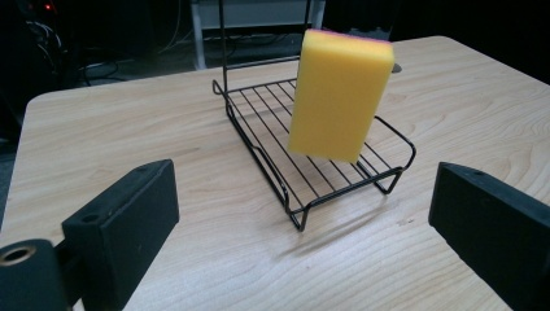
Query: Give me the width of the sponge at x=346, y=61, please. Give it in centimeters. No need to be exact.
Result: I'd say 7 cm.
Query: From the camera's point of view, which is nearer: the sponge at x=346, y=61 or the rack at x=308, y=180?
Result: That's the sponge.
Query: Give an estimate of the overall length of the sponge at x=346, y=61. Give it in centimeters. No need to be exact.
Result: That's around 11 cm.
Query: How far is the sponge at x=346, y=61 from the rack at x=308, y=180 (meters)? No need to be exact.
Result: Just about 0.14 m.
